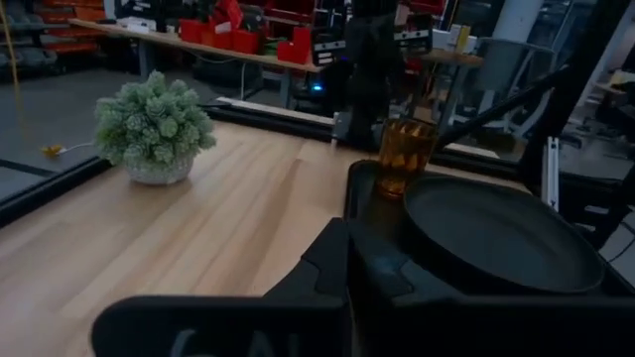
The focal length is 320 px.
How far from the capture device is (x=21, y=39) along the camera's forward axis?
3.176 metres

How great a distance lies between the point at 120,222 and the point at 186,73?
3.629 m

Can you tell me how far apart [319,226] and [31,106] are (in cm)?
338.3

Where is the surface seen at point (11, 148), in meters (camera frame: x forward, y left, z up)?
(2.112, 2.051, 0.222)

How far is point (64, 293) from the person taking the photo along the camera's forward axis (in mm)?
272

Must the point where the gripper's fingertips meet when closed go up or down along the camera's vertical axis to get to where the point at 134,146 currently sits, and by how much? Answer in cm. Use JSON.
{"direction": "up", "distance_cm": 6.0}

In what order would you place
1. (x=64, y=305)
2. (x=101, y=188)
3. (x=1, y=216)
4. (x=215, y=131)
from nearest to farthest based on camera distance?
1. (x=64, y=305)
2. (x=1, y=216)
3. (x=101, y=188)
4. (x=215, y=131)

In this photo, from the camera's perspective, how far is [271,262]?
13.80 inches

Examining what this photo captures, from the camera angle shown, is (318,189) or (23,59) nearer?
(318,189)

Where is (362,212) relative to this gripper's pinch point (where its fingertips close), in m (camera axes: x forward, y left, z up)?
(0.361, -0.052, -0.026)

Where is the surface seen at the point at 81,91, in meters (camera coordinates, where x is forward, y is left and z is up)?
(3.161, 2.372, 0.895)

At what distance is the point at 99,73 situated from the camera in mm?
3791

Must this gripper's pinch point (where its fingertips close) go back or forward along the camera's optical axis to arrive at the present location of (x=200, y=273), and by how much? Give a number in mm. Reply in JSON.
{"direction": "forward", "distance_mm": 209}

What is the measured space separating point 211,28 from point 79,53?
262.4cm

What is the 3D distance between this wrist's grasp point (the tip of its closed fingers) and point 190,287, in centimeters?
24.7

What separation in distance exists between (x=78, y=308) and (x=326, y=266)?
0.290 m

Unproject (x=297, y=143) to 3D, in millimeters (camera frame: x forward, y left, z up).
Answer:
(670, 48, 80)

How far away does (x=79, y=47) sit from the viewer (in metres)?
3.570

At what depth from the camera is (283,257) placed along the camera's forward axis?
1.182ft

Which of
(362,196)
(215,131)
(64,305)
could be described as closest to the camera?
(64,305)

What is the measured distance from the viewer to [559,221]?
1.563 ft

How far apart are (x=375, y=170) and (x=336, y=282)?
51.8cm

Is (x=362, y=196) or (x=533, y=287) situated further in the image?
(x=362, y=196)

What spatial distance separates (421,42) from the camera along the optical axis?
1.580 feet

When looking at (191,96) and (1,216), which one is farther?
(191,96)

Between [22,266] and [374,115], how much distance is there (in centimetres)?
59.0

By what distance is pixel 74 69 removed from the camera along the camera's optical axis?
3604 millimetres
